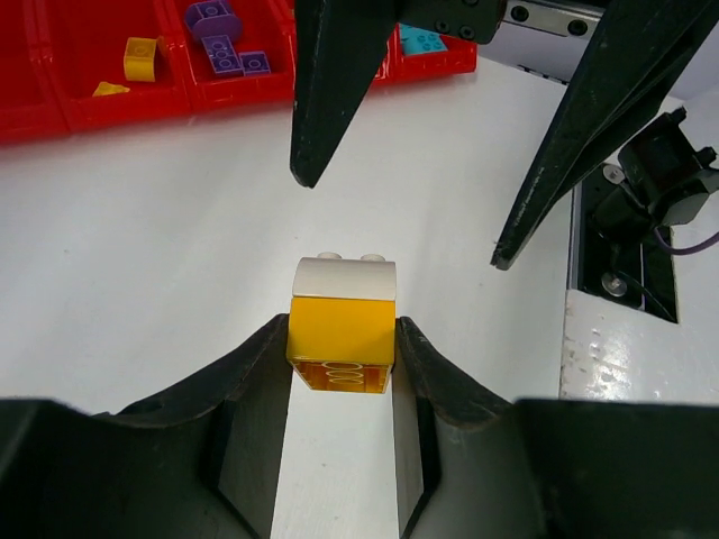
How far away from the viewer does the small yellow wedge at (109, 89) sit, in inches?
It's 18.2 inches away.
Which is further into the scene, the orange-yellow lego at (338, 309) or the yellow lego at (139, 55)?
Probably the yellow lego.
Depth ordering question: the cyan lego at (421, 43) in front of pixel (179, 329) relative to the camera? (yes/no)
No
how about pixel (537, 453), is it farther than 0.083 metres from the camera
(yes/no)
No
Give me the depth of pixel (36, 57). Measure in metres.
Somewhere near 0.399 metres.
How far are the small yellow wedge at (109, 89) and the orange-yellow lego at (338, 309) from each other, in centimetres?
Around 47.0 centimetres.
